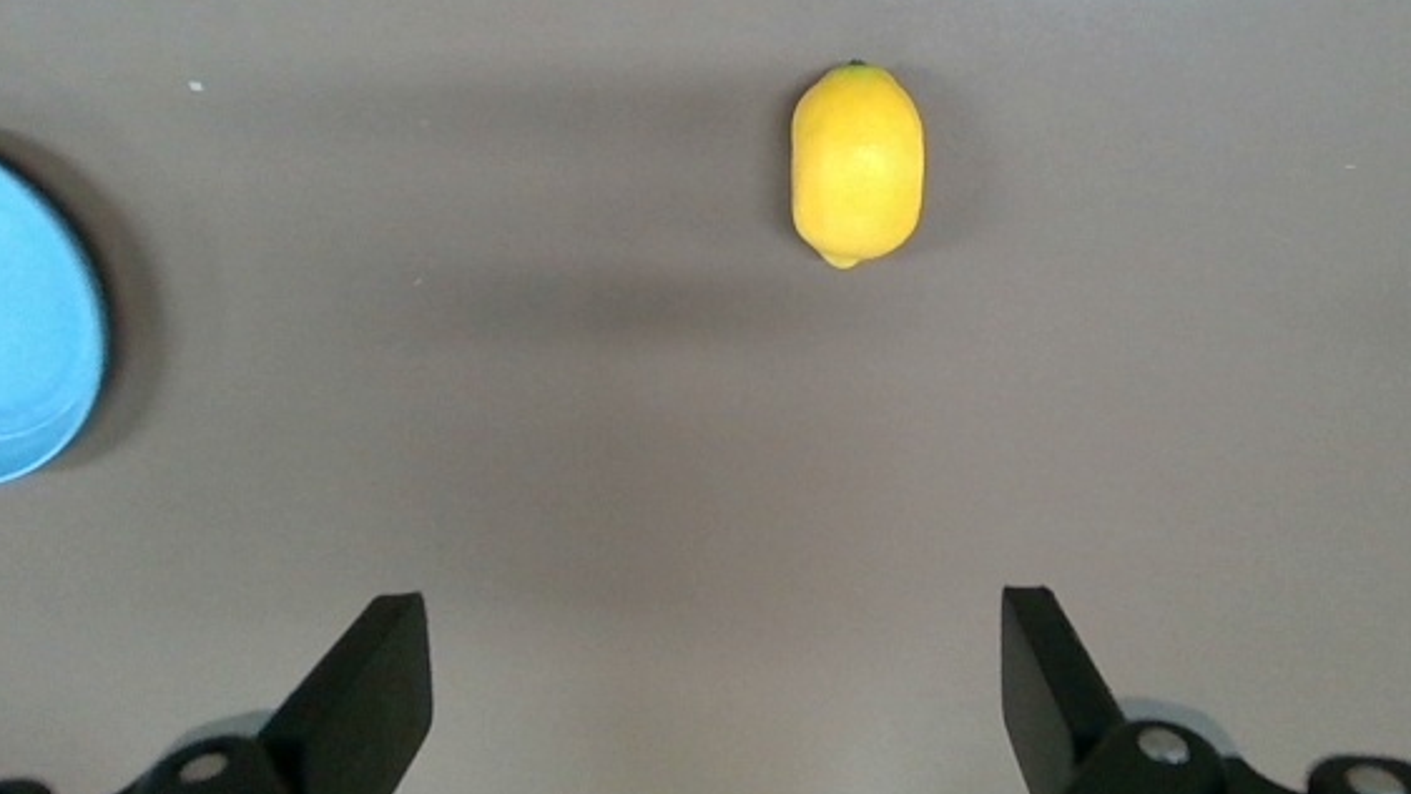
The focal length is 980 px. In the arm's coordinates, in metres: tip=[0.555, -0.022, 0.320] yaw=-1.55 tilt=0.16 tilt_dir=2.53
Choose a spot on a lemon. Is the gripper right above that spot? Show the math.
Lemon: pixel (854, 129)
Going straight down, the gripper lands at: (807, 239)
Offset right in the picture ≈ 0.020 m
Offset up in the picture ≈ 0.050 m
Picture right, in the arm's axes = (cos(yaw), sin(yaw)) = (cos(-1.55), sin(-1.55)) = (0.021, -1.000)
Picture up, in the arm's axes = (-sin(yaw), cos(yaw)) = (1.000, 0.021)
Move = offset right × picture right + offset up × picture up = 0.020 × (0.021, -1.000) + 0.050 × (1.000, 0.021) = (0.050, -0.019) m
New position = tip + move = (0.555, -0.022) + (0.050, -0.019) = (0.605, -0.041) m
Distance to move = √(0.050² + (-0.019)²) = 0.053 m
Lined up (within 0.02 m)? 0.053 ≥ 0.02, so no
